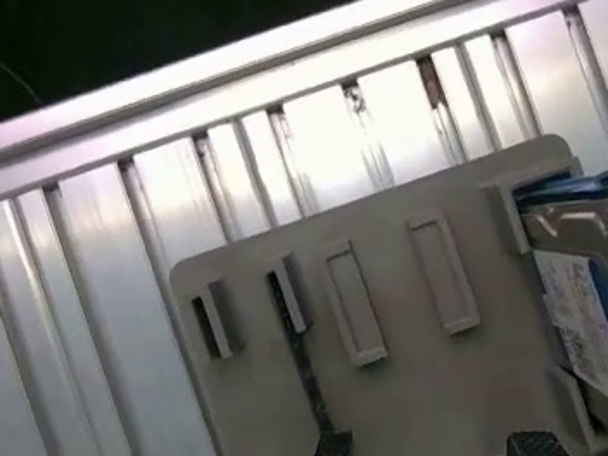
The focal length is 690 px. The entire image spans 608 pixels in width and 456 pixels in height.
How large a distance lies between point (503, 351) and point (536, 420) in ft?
0.123

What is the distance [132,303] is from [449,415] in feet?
0.551

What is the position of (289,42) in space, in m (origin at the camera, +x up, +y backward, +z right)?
(0.094, -0.347, -0.007)

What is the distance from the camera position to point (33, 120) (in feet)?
1.184

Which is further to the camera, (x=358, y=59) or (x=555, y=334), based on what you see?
(x=358, y=59)

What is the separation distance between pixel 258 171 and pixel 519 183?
0.131 meters

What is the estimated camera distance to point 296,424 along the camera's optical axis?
34.2 centimetres

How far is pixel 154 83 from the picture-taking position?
0.354m

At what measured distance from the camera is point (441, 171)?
0.334 m

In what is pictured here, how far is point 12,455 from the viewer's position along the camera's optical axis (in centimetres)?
36.5

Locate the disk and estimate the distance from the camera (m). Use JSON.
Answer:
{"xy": [601, 313], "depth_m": 0.228}

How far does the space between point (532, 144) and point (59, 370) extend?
0.262 meters

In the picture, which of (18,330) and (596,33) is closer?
(596,33)

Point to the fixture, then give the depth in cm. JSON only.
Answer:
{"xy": [411, 348], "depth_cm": 33.4}

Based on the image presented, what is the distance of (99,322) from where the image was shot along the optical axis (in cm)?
36.1

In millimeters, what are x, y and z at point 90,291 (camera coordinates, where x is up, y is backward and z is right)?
(-31, -361, -106)

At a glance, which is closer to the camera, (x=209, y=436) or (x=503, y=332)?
(x=503, y=332)

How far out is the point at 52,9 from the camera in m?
1.225

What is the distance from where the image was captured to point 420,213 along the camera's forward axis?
0.327 m
